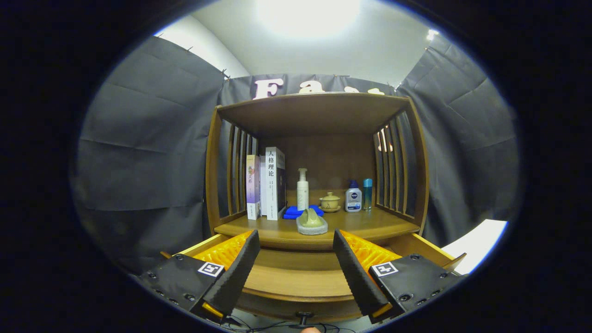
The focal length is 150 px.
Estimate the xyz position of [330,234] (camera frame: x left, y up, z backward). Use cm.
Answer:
(-7.4, -17.1, -33.5)

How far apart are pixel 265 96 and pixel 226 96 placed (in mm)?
377

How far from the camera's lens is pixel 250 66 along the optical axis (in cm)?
192.8

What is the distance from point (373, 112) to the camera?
39.1cm

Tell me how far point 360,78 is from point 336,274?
6.045ft

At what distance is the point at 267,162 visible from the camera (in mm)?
479

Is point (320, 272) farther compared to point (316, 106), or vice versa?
point (316, 106)

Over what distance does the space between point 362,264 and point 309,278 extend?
0.279 metres

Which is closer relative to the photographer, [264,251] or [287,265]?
[287,265]

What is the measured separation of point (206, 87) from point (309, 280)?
5.107ft

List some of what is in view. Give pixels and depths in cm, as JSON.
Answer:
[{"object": "wooden cabinet", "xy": [314, 185], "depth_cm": 64.9}]

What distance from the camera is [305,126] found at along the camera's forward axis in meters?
0.541

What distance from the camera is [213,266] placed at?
6.3 centimetres

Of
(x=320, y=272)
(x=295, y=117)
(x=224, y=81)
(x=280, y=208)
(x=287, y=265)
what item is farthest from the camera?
(x=224, y=81)

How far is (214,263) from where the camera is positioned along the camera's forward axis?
0.239ft

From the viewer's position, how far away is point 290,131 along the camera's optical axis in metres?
0.597

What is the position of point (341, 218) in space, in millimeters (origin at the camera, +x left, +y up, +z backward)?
(-135, -173, -465)

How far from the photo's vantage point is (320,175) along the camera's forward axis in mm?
649
